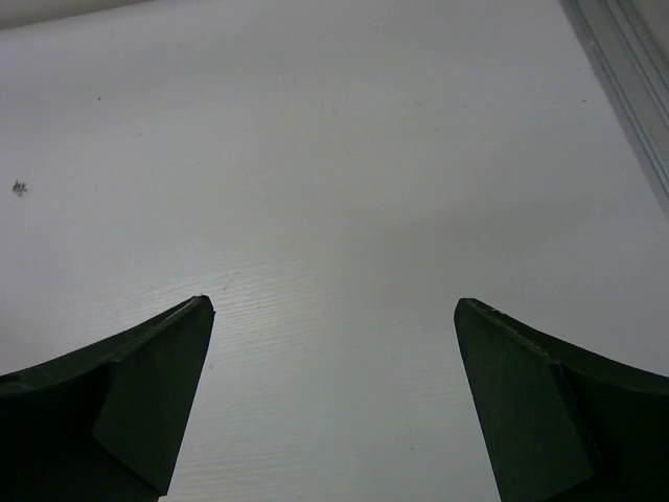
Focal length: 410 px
### If I'm looking through this camera, how far away is the spot at (397, 29)?
46.3 centimeters

### Depth to the spot at (226, 316), please.
35.8 centimeters

### Is the spot at (482, 293) more distant from the camera than 70 centimeters?
no

### depth of the spot at (637, 160)
37.0 centimeters

### hey which is further back, the spot at (91, 139) or the spot at (331, 429)
the spot at (91, 139)

### How much is the distance from the spot at (637, 160) to the spot at (331, 429)?
35.7 centimeters

### So how far away from us is the spot at (394, 156) in this picture?
40.0 centimeters

### Say how far the spot at (397, 29) is from the spot at (394, 156).
17.1 centimeters

